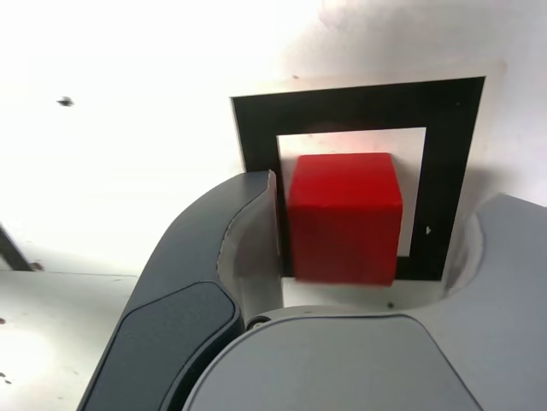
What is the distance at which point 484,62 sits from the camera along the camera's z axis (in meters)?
0.118

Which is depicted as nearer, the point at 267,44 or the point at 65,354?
the point at 267,44

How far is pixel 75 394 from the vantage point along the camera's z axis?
35.2cm

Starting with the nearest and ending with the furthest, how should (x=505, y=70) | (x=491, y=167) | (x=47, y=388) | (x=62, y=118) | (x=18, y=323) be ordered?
(x=505, y=70) < (x=491, y=167) < (x=62, y=118) < (x=18, y=323) < (x=47, y=388)

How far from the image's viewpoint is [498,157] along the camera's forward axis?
0.136 meters

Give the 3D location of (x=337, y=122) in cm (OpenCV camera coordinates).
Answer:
(2.8, -3.5, 13.9)

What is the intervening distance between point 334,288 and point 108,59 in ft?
0.532

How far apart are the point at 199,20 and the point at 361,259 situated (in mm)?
108

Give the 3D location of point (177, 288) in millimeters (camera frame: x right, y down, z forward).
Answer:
(-21, 19, 74)

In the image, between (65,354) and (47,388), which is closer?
(65,354)

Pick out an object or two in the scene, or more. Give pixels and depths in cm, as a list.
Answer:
- red solid-coloured cube [344, 219]: 11.6 cm

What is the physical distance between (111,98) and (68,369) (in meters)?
0.295

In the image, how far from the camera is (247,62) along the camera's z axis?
13.2 centimetres

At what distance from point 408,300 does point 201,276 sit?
0.154 metres

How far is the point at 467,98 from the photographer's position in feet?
0.412

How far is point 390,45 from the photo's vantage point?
12.0 cm

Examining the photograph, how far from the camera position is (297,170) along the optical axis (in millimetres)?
139

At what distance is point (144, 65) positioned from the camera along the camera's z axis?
13.9 centimetres
